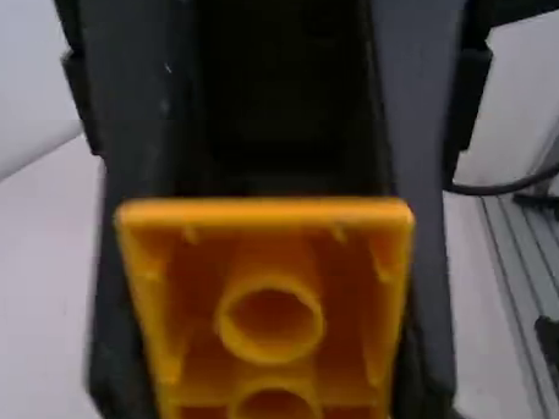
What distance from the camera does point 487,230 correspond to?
2.559 feet

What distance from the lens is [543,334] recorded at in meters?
0.539

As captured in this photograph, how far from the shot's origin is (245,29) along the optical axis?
10.4 cm

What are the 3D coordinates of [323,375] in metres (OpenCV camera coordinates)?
(0.006, 0.023, 0.065)

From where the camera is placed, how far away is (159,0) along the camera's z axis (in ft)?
0.284

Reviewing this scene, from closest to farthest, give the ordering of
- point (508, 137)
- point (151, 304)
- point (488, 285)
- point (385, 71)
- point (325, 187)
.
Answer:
point (151, 304), point (385, 71), point (325, 187), point (488, 285), point (508, 137)

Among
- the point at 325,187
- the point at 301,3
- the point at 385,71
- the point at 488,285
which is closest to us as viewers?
the point at 385,71

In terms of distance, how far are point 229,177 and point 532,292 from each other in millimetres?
640

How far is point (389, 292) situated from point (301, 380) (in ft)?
0.057

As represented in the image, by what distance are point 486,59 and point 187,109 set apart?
81mm

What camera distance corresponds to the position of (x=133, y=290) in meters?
0.056

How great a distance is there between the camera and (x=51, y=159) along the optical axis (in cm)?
69.1

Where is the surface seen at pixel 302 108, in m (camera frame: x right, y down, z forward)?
(0.006, -0.024, 0.118)

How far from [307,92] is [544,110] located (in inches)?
36.25

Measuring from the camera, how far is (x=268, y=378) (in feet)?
0.205

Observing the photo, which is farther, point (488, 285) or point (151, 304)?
point (488, 285)

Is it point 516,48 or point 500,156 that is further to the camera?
point 500,156

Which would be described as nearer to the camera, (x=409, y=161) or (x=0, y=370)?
(x=409, y=161)

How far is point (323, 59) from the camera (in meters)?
0.109

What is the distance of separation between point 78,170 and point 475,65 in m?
0.650

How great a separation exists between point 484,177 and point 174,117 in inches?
39.84

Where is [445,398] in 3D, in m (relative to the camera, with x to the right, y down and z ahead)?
(0.023, 0.026, 0.063)

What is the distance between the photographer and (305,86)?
114 millimetres
